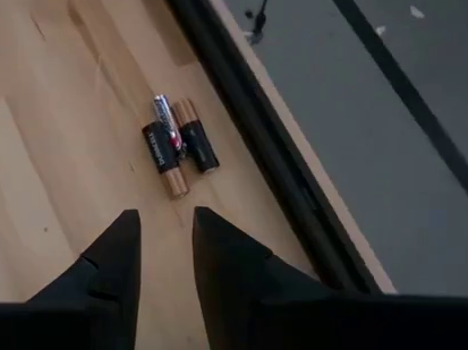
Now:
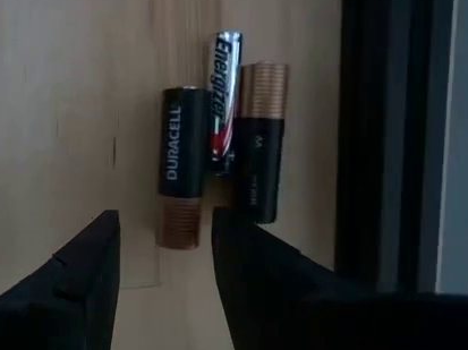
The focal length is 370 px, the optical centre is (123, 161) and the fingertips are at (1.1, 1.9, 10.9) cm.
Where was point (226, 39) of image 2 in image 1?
[158, 98]
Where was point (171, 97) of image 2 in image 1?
[146, 130]
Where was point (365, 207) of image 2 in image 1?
[257, 140]
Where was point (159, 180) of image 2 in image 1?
[157, 167]
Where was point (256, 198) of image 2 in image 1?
[204, 157]
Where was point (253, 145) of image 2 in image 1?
[191, 135]
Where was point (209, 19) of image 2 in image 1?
[147, 94]
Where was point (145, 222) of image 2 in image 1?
[159, 191]
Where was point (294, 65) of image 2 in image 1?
[192, 98]
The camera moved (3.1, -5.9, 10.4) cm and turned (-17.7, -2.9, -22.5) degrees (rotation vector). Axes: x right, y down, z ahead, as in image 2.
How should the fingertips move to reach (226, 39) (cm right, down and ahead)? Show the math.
Same point in image 1: (158, 98)
Lens distortion: small
With the camera's turn undone = (158, 98) rotated by (17.7, 2.9, 22.5) degrees = (229, -3)
Shift in y = -3 - 39 = -42 px
Pixels from centre = -3 - 161 = -164 px
Depth = (focal length * move down - pixels from centre * move ahead) / shift = (370 * (-5.9) - (-164) * 10.4) / (-42) = (-2183 - (-1705.6)) / (-42) = -477.4 / (-42) = 11.4 cm
Right of the camera = (x - centre x) * depth / focal length = (226 - 123) * 11.4 / 370 = 3.2 cm
Down from the camera = (y - centre y) * depth / focal length = (39 - 161) * 11.4 / 370 = -3.8 cm
Offset = (right, down, depth) - fingertips = (3.2, -3.8, 11.4) - (1.1, 1.9, 10.9) = (2.1, -5.7, 0.5) cm
Between the fingers? no
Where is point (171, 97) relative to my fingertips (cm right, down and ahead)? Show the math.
Same point in image 1: (146, 130)
Lens distortion: small
With the camera's turn undone = (146, 130) rotated by (17.7, 2.9, 22.5) degrees = (201, 27)
Shift in y = 27 - 97 = -70 px
Pixels from centre = 27 - 161 = -134 px
Depth = (focal length * move down - pixels from centre * move ahead) / shift = (370 * (-5.9) - (-134) * 10.4) / (-70) = (-2183 - (-1393.6)) / (-70) = -789.4 / (-70) = 11.3 cm
Right of the camera = (x - centre x) * depth / focal length = (171 - 123) * 11.3 / 370 = 1.5 cm
Down from the camera = (y - centre y) * depth / focal length = (97 - 161) * 11.3 / 370 = -2.0 cm
Offset = (right, down, depth) - fingertips = (1.5, -2.0, 11.3) - (1.1, 1.9, 10.9) = (0.4, -3.9, 0.4) cm
Between the fingers? no
